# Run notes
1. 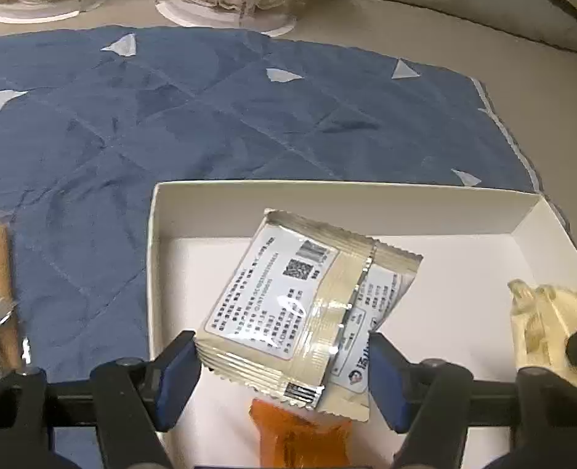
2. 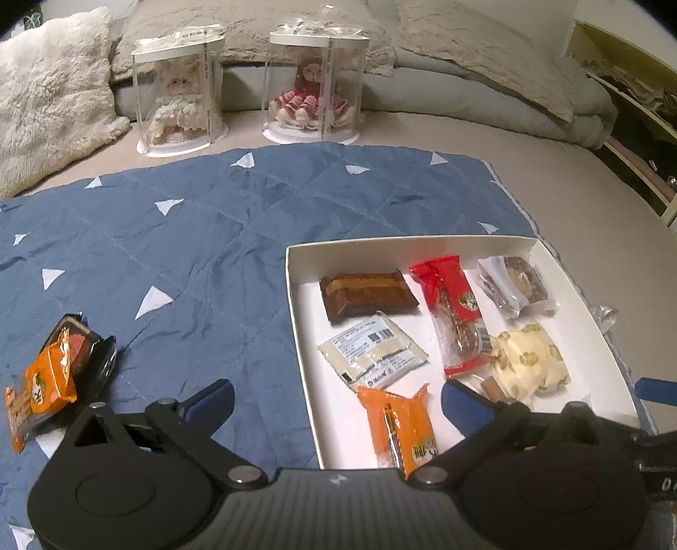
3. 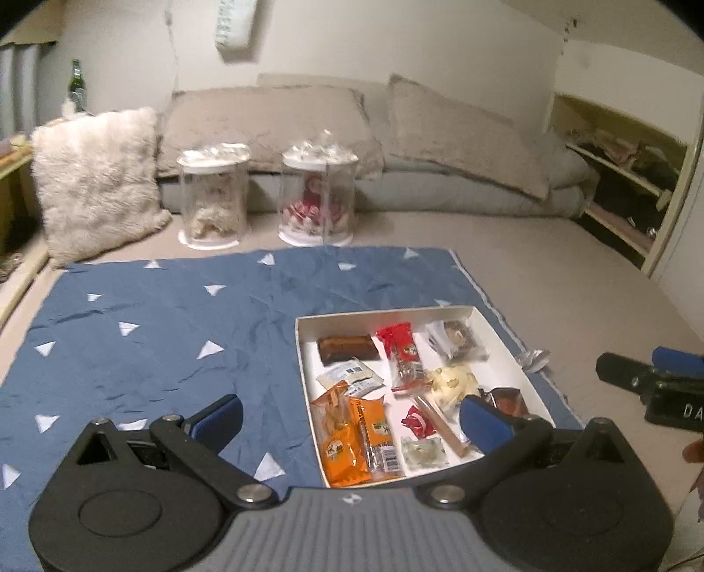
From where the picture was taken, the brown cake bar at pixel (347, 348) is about 50.3 centimeters away.
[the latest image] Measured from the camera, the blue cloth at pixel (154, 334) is 48.2 centimeters away.
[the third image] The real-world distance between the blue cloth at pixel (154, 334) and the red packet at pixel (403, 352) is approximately 41.1 centimeters.
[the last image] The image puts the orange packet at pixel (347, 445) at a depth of 34.8 centimeters.
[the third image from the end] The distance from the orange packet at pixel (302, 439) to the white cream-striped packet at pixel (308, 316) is 9.7 centimeters.
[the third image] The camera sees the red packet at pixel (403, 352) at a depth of 48.4 centimeters.
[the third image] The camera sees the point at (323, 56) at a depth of 92.6 centimeters.
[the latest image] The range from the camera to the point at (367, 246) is 76.3 centimeters.
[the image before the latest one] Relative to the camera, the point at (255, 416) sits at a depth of 23.4 centimeters.
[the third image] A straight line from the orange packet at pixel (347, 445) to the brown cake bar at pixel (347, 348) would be 18.2 centimeters long.
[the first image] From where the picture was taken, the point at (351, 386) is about 13.9 centimeters away.
